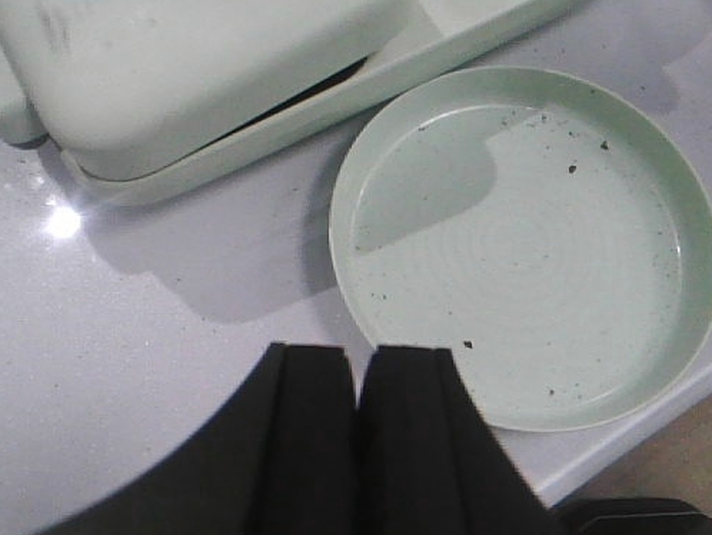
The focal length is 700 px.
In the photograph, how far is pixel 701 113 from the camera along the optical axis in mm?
382

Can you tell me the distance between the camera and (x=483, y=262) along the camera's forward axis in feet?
1.121

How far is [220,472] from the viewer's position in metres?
0.078

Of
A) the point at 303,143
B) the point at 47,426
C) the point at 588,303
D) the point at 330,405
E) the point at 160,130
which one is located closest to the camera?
the point at 330,405

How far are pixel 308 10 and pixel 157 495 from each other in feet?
0.764

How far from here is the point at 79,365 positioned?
323 mm

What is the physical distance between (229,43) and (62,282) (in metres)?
0.147

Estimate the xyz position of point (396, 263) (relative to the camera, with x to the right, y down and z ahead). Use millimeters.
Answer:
(20, -2, 340)

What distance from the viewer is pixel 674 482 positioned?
3.471 ft

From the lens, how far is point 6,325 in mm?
328

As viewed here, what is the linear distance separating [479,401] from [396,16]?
0.172 m

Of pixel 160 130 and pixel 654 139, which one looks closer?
pixel 160 130

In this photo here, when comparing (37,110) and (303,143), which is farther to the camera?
(303,143)

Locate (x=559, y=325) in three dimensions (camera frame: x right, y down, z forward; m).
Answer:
(0.096, 0.027, 0.333)

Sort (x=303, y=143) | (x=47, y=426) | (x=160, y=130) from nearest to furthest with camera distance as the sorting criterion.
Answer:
(x=160, y=130) < (x=47, y=426) < (x=303, y=143)

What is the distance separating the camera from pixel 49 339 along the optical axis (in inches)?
12.86

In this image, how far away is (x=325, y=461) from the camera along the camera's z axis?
0.086 m

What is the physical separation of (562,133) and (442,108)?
0.065m

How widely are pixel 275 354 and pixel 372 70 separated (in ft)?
0.752

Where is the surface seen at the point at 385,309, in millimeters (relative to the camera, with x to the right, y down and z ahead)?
(14, 20, 332)

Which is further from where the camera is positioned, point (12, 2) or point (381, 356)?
point (12, 2)

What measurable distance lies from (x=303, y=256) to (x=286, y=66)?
0.334 ft

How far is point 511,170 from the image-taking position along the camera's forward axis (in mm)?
359
